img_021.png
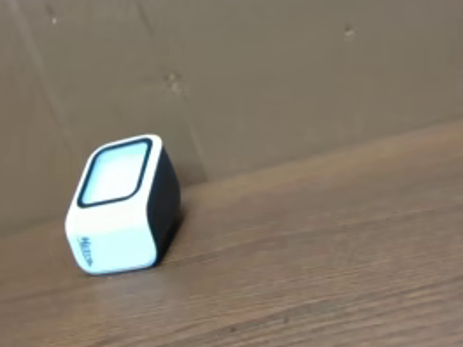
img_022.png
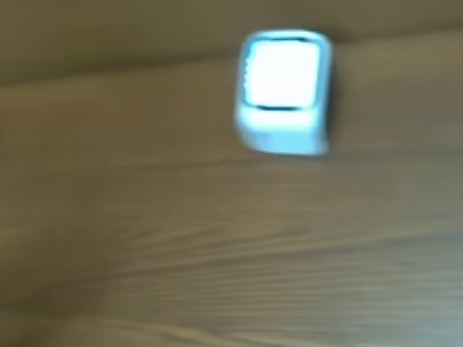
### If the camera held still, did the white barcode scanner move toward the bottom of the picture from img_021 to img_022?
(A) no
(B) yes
A

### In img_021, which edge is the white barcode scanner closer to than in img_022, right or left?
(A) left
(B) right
A

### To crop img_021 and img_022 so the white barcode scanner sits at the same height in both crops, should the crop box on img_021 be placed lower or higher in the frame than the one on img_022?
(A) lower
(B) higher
A

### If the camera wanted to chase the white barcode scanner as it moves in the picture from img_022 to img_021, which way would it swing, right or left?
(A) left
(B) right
A

